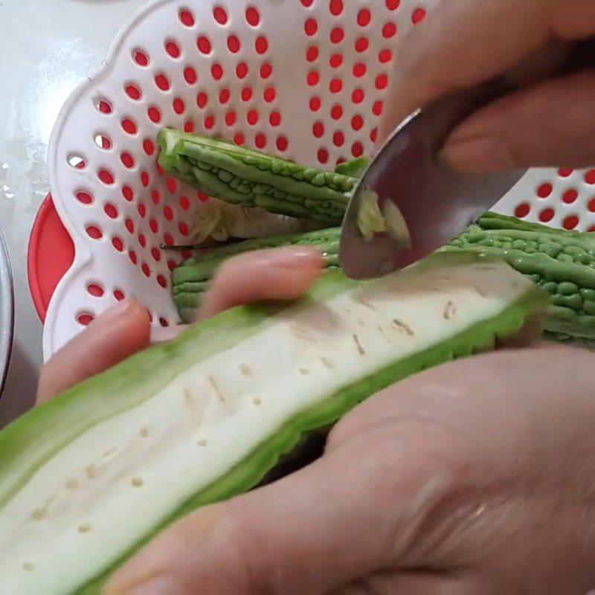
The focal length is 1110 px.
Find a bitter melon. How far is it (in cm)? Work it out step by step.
Location: (256, 178)
Edge pixels: (161, 151), (348, 203)
Apparent size = √((348 - 161)² + (203 - 151)²) = 194 px
True size ≈ 10.0 cm
Depth = focal length × true size / apparent size = 1110 × 10.0 / 194 = 57.2 cm
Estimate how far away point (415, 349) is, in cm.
39.8
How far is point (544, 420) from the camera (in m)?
0.371
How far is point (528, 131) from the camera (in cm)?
40.9
